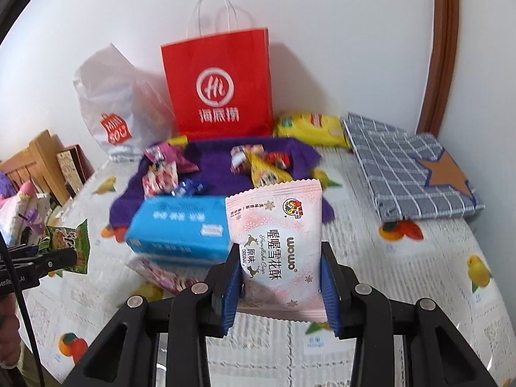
farther from camera: the grey checked towel at (x=414, y=179) or the purple cloth at (x=210, y=156)?
purple cloth

To grasp the pale pink packet at (x=274, y=222), what opening width is needed? Report lengths in centimeters. No need to be exact.
4

Quick one: depth of the pale pink packet at (x=274, y=222)? Report lengths in centimeters. No need to be exact.
11

Can you measure the grey checked towel at (x=414, y=179) to the pale pink packet at (x=274, y=222)? Report lengths in centimeters. No need to be exact.
38

Kindly provide the distance between the tall red paper bag at (x=218, y=80) and the purple cloth at (x=210, y=156). Report lengths in centimeters. No need to be exact.
17

